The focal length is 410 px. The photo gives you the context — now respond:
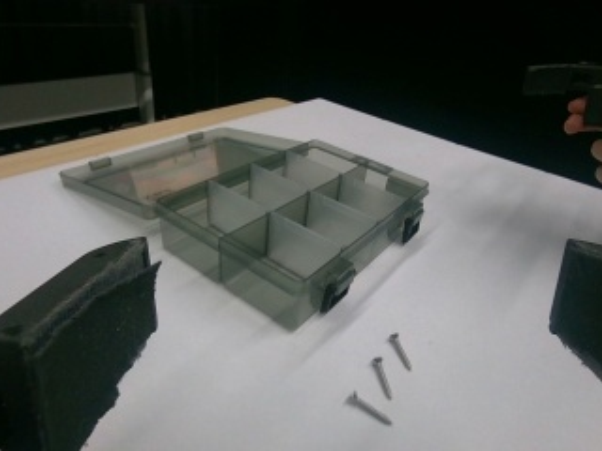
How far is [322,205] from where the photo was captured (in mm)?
324

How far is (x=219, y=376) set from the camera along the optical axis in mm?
223

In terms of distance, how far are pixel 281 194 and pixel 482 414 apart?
0.22m

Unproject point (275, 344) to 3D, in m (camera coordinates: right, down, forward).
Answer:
(-0.015, 0.071, 0.245)

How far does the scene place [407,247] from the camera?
1.147 ft

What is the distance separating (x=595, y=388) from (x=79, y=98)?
1952mm

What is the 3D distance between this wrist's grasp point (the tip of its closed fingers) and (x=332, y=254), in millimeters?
159

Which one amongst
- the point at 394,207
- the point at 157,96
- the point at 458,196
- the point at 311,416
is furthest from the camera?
the point at 157,96

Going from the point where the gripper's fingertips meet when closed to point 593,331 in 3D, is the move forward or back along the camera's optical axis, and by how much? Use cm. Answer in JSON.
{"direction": "back", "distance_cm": 3.6}

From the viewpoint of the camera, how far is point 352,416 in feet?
0.69

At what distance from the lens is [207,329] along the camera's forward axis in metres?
0.25

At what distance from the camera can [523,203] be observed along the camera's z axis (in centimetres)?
44.6

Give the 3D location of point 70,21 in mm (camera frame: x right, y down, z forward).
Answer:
(-933, -828, 1679)

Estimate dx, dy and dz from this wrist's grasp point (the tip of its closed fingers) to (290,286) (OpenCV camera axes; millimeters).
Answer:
(-20, 27, 118)

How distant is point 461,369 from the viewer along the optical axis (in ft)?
0.80

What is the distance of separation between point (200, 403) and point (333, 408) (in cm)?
6.9

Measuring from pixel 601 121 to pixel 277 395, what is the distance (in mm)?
331

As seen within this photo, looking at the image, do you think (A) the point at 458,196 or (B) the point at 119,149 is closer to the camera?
(A) the point at 458,196

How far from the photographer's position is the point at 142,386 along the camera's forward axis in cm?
21.3

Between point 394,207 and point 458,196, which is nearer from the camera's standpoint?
point 394,207

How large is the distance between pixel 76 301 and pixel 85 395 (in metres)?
0.01

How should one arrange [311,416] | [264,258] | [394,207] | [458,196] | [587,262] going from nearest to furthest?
[587,262] < [311,416] < [264,258] < [394,207] < [458,196]

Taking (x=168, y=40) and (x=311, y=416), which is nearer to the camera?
(x=311, y=416)

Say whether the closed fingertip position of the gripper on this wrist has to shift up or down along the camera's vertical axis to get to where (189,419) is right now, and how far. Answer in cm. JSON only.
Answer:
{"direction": "down", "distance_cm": 8.8}

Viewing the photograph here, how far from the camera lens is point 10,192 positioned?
35.6 cm

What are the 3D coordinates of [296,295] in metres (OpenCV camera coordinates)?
(-0.002, 0.040, 0.233)
